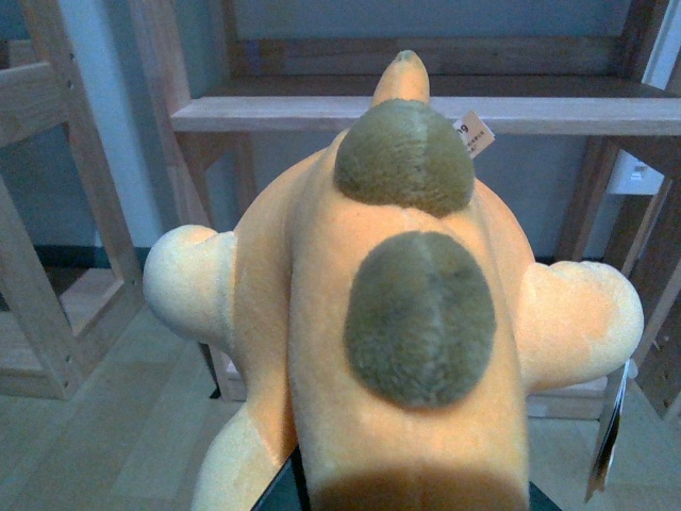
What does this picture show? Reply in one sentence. A soft peach-orange plush toy with dark greenish-grey patches is close to the camera, with wooden shelving and a pale floor behind it.
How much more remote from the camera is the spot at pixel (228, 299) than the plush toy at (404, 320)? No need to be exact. 3 inches behind.
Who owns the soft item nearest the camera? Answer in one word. Unknown
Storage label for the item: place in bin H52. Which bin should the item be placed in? Bin H52
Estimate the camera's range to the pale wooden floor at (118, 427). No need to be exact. The pale wooden floor at (118, 427) sits about 28 inches away.
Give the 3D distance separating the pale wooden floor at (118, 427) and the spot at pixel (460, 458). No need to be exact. 31 inches or so.
